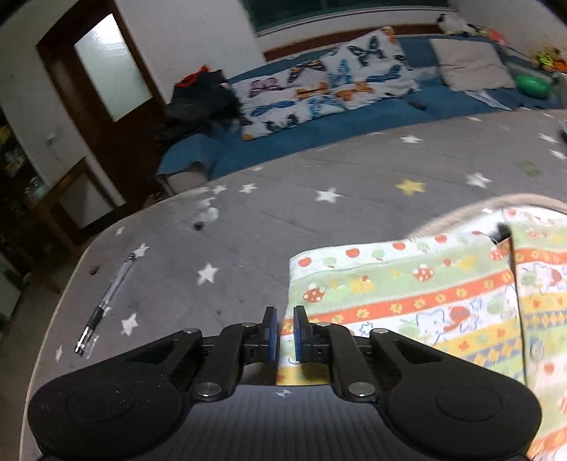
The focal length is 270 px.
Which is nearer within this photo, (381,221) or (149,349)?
(149,349)

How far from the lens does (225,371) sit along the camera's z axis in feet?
0.224

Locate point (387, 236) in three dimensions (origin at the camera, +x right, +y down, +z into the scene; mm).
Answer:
(82, -11, 202)

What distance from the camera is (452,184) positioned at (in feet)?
0.712

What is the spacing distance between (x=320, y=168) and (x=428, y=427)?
0.985 ft

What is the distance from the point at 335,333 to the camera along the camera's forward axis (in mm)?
98

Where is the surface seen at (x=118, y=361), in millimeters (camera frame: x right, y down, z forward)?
(-51, 34, 64)

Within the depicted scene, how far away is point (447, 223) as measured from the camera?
18.9 centimetres

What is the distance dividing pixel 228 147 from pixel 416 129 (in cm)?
126.5

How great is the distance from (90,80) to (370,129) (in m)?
2.382

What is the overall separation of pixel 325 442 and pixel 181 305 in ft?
0.689

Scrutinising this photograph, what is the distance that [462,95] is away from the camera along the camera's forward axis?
1.161m

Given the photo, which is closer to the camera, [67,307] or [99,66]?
[67,307]

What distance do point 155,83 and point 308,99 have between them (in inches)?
44.99

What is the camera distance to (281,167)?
339 mm

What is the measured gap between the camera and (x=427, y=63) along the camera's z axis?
4.228 ft

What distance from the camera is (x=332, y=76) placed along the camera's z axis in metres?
1.343

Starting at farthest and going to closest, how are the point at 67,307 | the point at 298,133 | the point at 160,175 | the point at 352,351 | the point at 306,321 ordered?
the point at 298,133
the point at 160,175
the point at 67,307
the point at 306,321
the point at 352,351

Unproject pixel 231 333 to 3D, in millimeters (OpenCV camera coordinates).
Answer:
(-21, 32, 97)

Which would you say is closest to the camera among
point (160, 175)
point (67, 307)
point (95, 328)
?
point (95, 328)

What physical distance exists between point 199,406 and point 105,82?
2.628m

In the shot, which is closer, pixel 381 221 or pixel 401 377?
pixel 401 377

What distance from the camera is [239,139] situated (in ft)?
4.750
